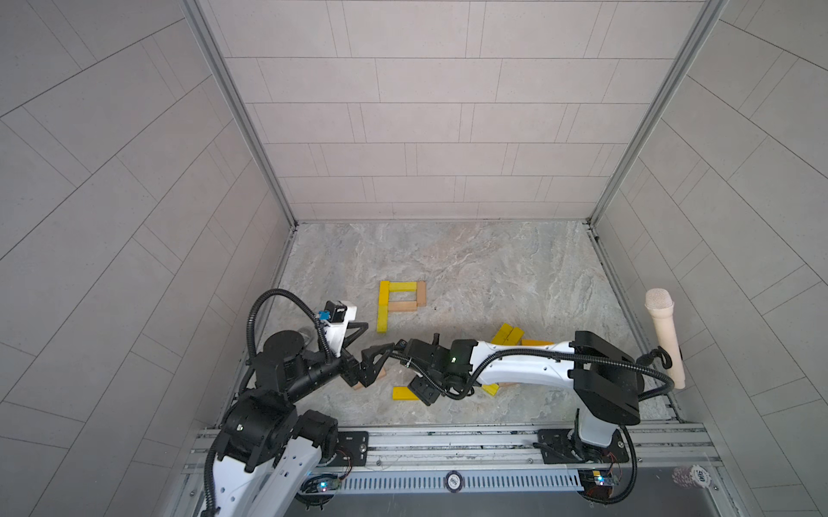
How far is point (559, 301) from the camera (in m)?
1.008
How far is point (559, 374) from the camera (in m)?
0.461
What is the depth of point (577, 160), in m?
1.067
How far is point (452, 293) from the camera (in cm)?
102.7
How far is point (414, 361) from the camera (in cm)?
60.7
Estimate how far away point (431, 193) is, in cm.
116.6
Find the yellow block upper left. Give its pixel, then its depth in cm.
(383, 285), 102.5 cm
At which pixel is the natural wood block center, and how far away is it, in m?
(422, 284), 1.030 m
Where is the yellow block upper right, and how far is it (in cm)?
(393, 286), 104.1 cm
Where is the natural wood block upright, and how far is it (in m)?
(397, 305), 0.986 m
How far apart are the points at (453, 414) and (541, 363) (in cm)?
41.8
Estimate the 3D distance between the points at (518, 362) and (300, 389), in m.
0.353
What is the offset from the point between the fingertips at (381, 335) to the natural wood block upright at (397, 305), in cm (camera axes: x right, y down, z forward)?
-0.6, 0.5, 35.2
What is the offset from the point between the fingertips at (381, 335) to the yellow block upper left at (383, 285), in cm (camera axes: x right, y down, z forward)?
-5.4, -5.3, 39.0
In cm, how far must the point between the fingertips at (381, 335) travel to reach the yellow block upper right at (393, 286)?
41.0
